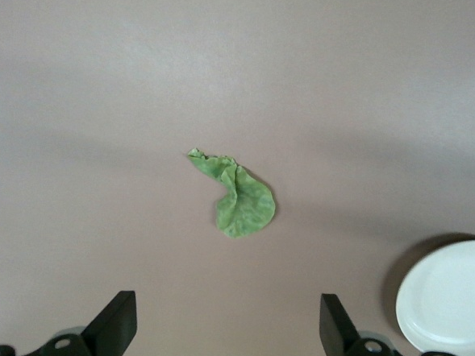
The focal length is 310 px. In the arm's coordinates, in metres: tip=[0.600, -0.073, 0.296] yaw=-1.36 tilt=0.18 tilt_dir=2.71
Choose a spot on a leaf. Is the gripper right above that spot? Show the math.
Leaf: at (239, 202)
Going straight down, the gripper lands at: (262, 189)
Error right in the image ≈ -0.034 m
Error up in the image ≈ -0.020 m
Image right, in the arm's axes = (cos(yaw), sin(yaw)) = (cos(-1.36), sin(-1.36)) = (0.209, -0.978)
Image up, in the arm's axes = (-sin(yaw), cos(yaw)) = (0.978, 0.209)
Move = error right × image right + error up × image up = -0.034 × (0.209, -0.978) + (-0.020) × (0.978, 0.209) = (-0.027, 0.029) m
Target = tip + move = (0.600, -0.073) + (-0.027, 0.029) = (0.573, -0.044) m
Distance to move = √((-0.027)² + 0.029²) = 0.040 m
Lined up (within 0.02 m)? 0.040 ≥ 0.02, so no
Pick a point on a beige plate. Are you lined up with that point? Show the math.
Beige plate: at (460, 300)
Going straight down, the gripper lands at: (262, 189)
Error right in the image ≈ 0.286 m
Error up in the image ≈ -0.168 m
Image right, in the arm's axes = (cos(yaw), sin(yaw)) = (cos(-1.36), sin(-1.36)) = (0.209, -0.978)
Image up, in the arm's axes = (-sin(yaw), cos(yaw)) = (0.978, 0.209)
Move = error right × image right + error up × image up = 0.286 × (0.209, -0.978) + (-0.168) × (0.978, 0.209) = (-0.105, -0.315) m
Target = tip + move = (0.600, -0.073) + (-0.105, -0.315) = (0.495, -0.388) m
Distance to move = √((-0.105)² + (-0.315)²) = 0.332 m
Lined up (within 0.02 m)? 0.332 ≥ 0.02, so no
